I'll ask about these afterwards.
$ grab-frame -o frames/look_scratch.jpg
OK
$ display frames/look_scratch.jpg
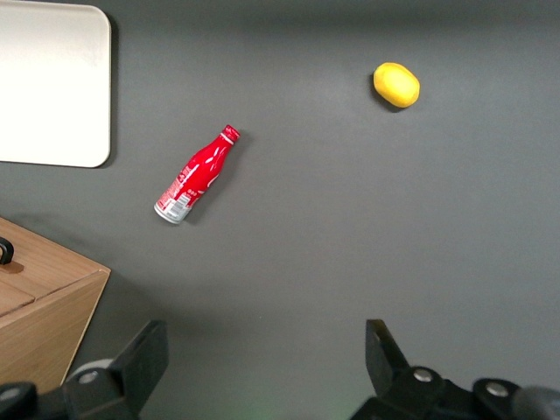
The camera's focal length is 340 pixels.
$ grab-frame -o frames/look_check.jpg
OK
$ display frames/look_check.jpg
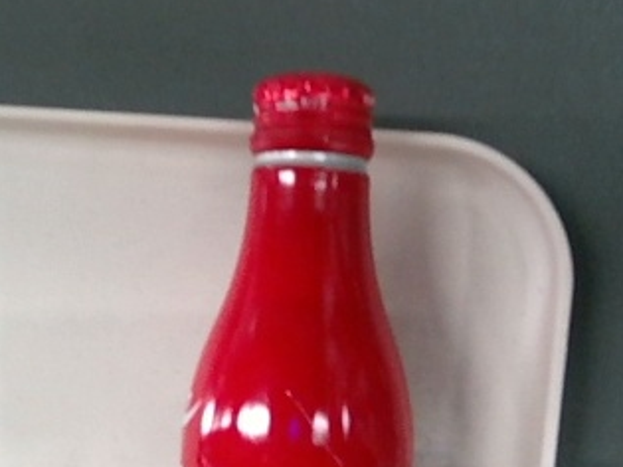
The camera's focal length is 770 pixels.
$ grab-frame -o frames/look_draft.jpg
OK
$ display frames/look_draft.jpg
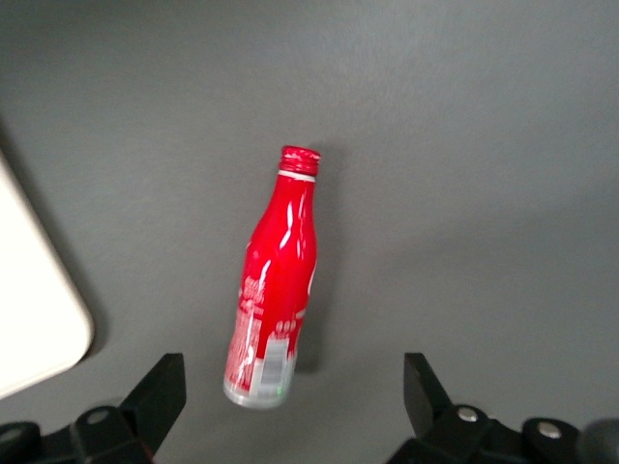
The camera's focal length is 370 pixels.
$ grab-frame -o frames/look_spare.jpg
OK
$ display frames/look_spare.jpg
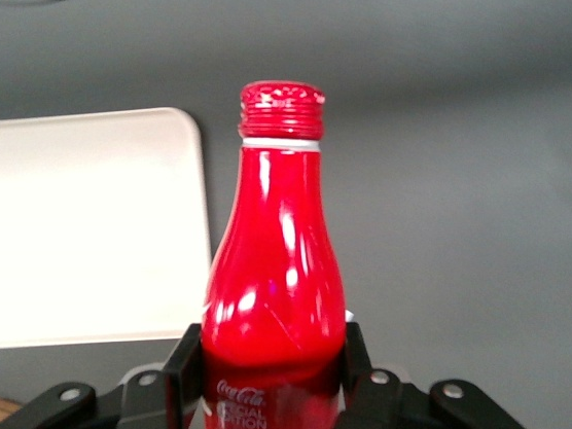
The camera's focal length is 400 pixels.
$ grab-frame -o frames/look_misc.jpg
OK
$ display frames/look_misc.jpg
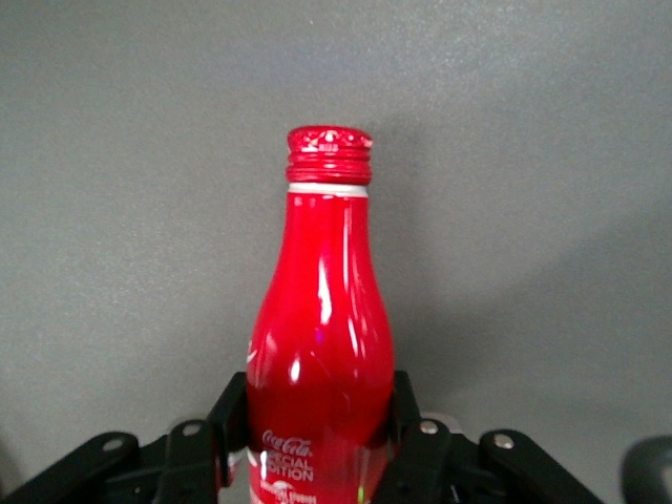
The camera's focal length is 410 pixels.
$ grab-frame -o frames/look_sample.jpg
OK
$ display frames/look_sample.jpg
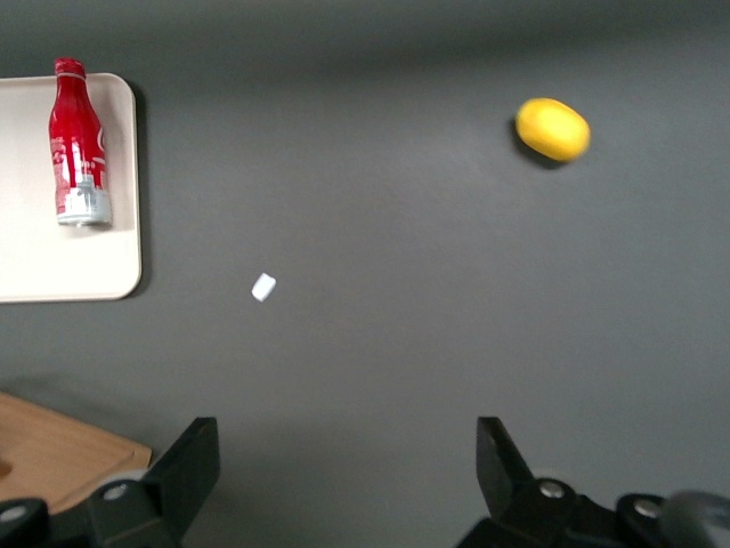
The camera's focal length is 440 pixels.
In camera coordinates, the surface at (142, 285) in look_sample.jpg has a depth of 52.2 cm.
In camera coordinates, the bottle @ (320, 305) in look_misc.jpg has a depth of 11.8 cm.
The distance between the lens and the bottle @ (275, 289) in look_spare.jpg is 12.0 cm.
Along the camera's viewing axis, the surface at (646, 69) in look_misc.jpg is 14.1 cm out.
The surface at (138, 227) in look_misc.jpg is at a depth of 16.2 cm.
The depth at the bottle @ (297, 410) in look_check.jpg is 15.8 cm.
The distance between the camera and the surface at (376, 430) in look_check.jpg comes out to 16.2 cm.
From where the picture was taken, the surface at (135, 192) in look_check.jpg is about 21.6 cm away.
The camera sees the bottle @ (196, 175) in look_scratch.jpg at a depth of 53.5 cm.
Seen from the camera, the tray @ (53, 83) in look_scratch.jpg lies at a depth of 57.5 cm.
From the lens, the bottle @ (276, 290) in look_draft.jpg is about 23.2 cm away.
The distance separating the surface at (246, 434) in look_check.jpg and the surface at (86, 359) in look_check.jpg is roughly 7.7 cm.
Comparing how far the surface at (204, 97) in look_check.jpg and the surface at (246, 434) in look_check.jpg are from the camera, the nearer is the surface at (246, 434) in look_check.jpg.
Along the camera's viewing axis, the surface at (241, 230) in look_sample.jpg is 51.8 cm out.
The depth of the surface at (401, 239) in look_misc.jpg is 15.5 cm.
